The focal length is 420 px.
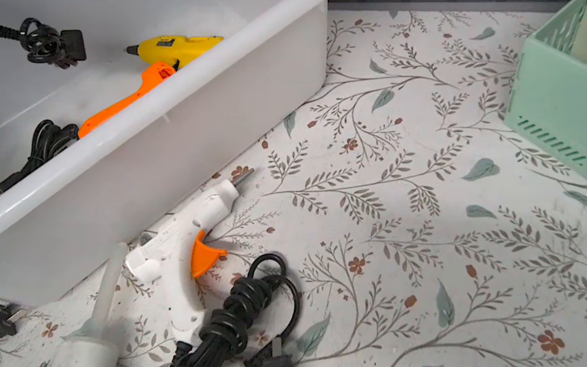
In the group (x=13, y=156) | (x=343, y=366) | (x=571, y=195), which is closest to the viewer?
(x=343, y=366)

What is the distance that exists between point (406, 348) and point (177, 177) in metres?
0.227

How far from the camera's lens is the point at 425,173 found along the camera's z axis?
14.08 inches

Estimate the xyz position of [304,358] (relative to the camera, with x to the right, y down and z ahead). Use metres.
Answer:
(0.009, 0.116, 0.301)

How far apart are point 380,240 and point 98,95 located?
381 mm

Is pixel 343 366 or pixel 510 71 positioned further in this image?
pixel 510 71

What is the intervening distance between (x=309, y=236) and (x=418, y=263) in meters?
0.092

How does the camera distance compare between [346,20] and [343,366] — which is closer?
[343,366]

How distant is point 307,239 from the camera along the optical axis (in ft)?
1.154

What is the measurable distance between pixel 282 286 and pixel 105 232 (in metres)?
0.147

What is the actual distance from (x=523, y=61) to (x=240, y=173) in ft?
0.856

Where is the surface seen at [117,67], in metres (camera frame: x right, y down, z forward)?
(-0.218, -0.136, 0.543)

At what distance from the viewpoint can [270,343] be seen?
11.80 inches

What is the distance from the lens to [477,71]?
40.8 cm

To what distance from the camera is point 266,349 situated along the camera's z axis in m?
0.297

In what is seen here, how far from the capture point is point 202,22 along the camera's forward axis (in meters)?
0.558

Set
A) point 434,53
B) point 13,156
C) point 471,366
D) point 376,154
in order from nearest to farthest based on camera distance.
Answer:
point 471,366, point 376,154, point 434,53, point 13,156

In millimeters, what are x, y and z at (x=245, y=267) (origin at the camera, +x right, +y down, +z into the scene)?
(-38, 64, 352)

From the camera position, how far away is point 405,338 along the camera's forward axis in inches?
11.43

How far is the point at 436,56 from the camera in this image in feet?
1.413

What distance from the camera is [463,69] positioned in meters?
0.414

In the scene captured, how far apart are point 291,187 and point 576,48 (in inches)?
10.84

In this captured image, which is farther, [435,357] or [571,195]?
[571,195]
